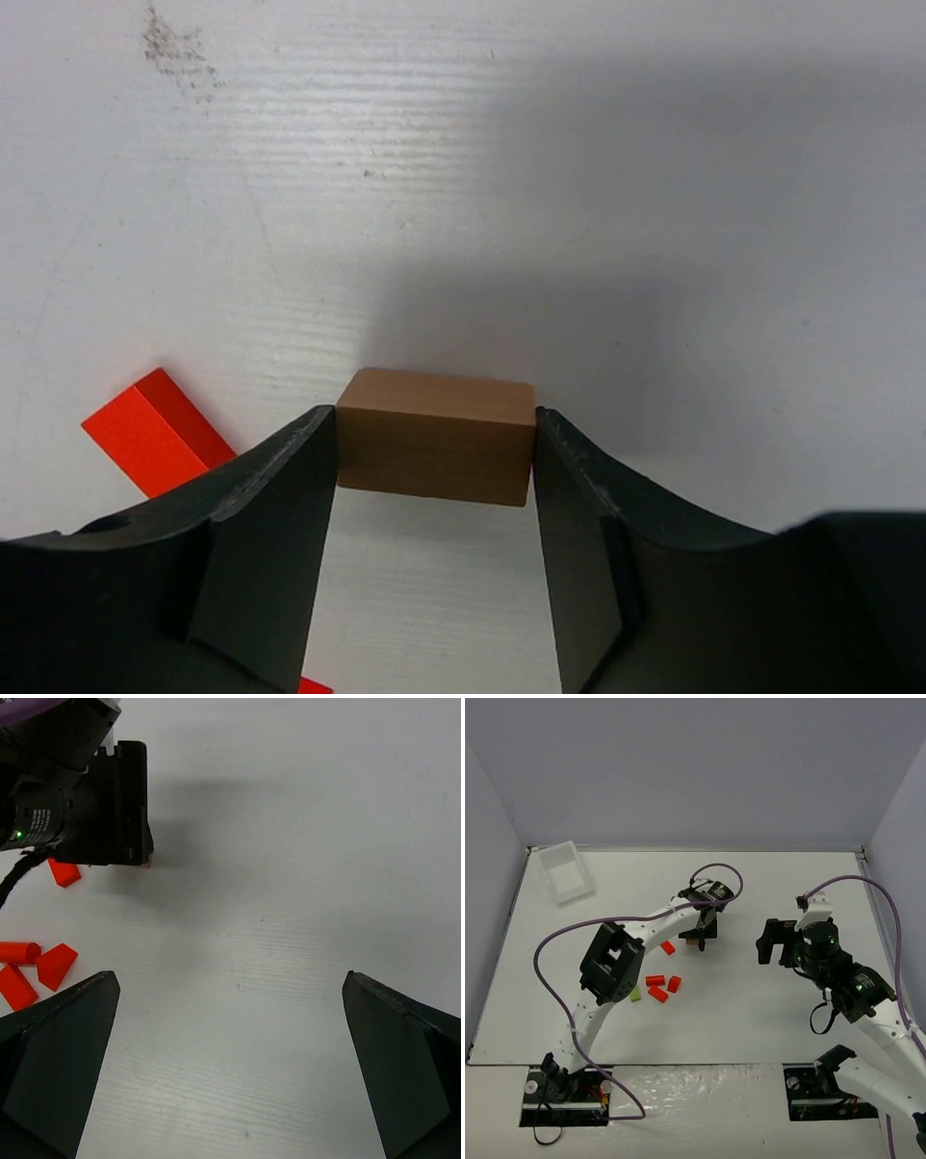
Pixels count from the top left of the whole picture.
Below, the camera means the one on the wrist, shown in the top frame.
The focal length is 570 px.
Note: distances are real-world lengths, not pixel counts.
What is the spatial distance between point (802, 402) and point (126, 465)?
19.3 cm

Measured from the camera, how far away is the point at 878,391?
0.493 feet

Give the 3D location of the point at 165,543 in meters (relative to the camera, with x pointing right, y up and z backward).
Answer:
(-0.032, -0.021, -0.061)

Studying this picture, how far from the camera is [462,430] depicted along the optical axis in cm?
13.8

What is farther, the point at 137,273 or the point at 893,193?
the point at 137,273

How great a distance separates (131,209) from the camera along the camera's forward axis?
0.492ft

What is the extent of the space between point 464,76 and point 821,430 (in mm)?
134

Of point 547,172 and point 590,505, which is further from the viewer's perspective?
point 547,172

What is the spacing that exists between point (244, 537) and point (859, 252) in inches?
5.98

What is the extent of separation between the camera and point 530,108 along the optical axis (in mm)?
134

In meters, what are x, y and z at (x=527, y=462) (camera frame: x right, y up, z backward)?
(0.017, -0.026, -0.139)

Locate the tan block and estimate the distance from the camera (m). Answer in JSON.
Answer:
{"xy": [434, 434], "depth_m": 0.139}

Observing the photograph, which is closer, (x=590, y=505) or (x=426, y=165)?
(x=590, y=505)

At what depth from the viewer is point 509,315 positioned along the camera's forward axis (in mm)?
152

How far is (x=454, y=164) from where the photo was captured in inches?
5.49

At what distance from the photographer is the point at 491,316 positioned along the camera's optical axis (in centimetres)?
15.2

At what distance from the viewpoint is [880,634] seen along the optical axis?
0.107ft

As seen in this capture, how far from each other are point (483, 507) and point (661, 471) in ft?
0.18
